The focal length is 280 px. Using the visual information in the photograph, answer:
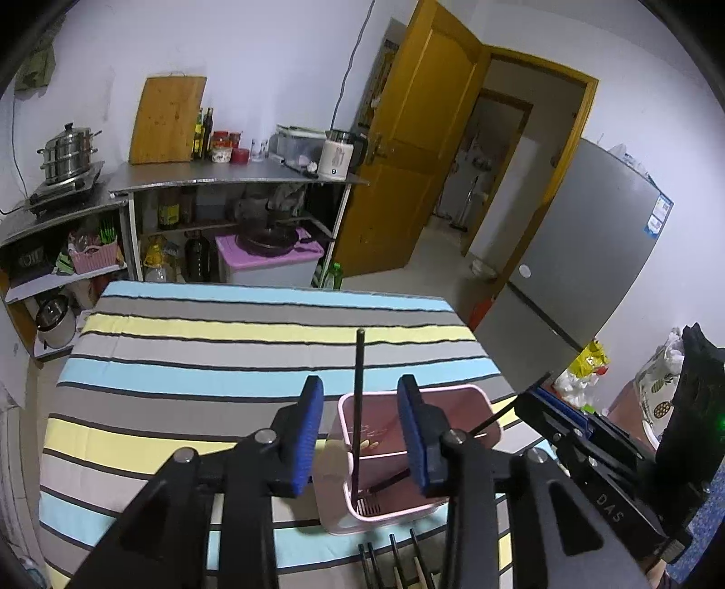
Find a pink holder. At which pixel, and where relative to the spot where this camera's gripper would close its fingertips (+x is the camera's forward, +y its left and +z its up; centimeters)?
[471,399], offset (12.0, -11.2, -5.2)

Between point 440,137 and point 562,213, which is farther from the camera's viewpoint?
point 440,137

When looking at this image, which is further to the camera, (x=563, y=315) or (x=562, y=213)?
(x=563, y=315)

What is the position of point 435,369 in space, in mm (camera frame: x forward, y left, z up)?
(445, -127, -96)

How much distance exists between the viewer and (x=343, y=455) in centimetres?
17.6

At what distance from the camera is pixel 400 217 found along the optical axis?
1853 millimetres

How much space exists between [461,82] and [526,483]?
203.0 cm

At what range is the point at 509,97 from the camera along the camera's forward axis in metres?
1.99

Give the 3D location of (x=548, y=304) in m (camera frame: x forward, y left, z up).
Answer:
(0.990, -0.811, 0.030)

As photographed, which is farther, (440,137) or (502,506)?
(440,137)

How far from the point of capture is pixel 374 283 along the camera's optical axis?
1973 millimetres

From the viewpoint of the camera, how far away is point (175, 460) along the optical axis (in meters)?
0.06

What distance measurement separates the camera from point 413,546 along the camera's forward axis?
0.724 ft

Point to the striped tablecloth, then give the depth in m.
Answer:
[190,358], 0.324 m

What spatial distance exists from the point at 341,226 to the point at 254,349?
1.30 m

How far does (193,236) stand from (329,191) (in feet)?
2.60

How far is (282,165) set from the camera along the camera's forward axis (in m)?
1.22

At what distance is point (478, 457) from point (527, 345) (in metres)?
1.27

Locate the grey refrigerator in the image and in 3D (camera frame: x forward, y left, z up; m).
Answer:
[589, 254], at (0.805, -0.914, 0.225)

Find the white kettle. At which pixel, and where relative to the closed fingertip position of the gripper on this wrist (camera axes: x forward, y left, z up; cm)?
(336, 156), offset (99.5, 9.9, 73.4)

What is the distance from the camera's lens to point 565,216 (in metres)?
0.85
